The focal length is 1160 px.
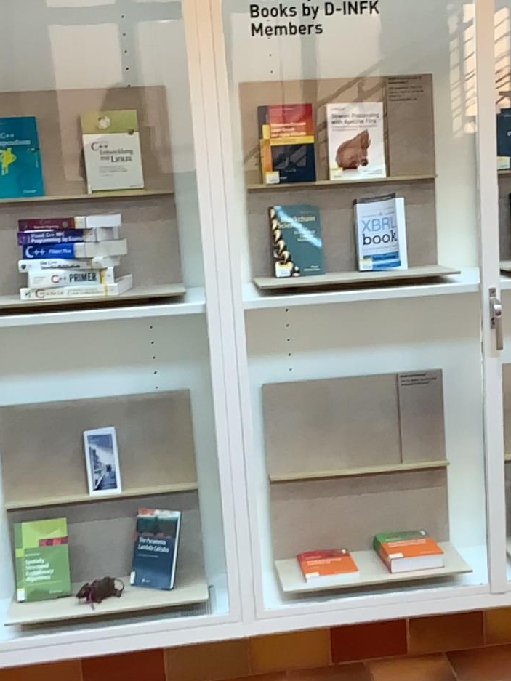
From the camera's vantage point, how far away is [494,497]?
12.3ft

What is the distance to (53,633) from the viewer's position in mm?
3524

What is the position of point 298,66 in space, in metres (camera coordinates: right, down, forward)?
(0.13, -0.85, 3.61)

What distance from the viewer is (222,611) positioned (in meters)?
3.57

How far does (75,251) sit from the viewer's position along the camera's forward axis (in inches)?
142

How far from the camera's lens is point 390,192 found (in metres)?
3.67

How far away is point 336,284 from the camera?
351 cm

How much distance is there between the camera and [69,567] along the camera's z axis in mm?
3748

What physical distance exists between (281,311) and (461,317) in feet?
1.98

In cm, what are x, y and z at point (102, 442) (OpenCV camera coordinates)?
(-49, 33, 375)

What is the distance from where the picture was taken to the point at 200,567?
370 centimetres

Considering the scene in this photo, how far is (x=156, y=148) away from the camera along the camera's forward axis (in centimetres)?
354

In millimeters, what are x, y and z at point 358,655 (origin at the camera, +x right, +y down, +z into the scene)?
(317, 972, 3548)
